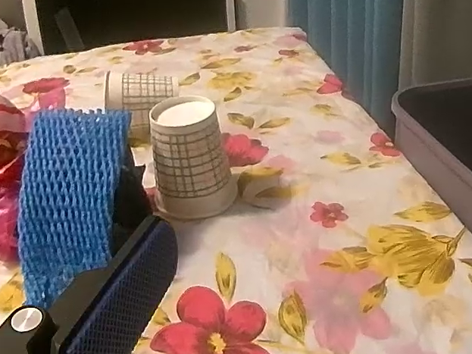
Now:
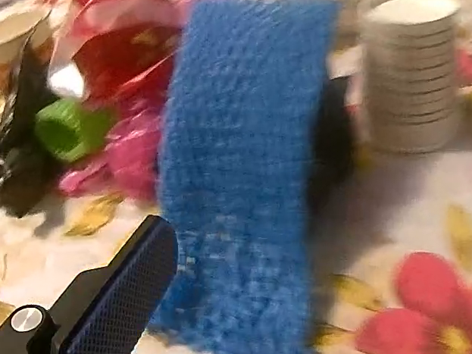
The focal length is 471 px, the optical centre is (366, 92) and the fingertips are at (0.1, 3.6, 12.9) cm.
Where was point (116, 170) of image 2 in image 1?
out of view
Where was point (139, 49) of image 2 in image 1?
[0, 150]
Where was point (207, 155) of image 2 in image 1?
[48, 224]
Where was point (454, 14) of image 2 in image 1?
[215, 114]
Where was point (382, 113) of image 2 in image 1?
[168, 191]
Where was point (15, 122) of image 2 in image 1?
out of view
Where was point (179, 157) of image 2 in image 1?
[30, 225]
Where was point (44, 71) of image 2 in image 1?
out of view
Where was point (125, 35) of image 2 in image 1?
out of view
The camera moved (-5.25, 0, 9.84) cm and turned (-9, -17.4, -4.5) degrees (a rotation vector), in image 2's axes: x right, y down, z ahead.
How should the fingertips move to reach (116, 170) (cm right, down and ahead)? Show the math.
In image 1: out of view, so can't triangulate
Estimated depth ≈ 22.3 cm
Right of the camera ≈ -13.4 cm
Down from the camera ≈ 4.2 cm
Offset = (right, down, depth) − fingertips = (-13.4, 4.2, 22.3) − (0.1, 3.6, 12.9) = (-13.5, 0.6, 9.4) cm
Between the fingers? no
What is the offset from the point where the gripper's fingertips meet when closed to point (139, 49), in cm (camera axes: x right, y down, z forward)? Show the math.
In image 1: (0, 150)
Lens distortion: too large to triangulate
Estimated depth ≈ 22.5 cm
Right of the camera ≈ -11.9 cm
Down from the camera ≈ -2.2 cm
Offset = (right, down, depth) − fingertips = (-11.9, -2.2, 22.5) − (0.1, 3.6, 12.9) = (-12.0, -5.8, 9.6) cm
Between the fingers? no
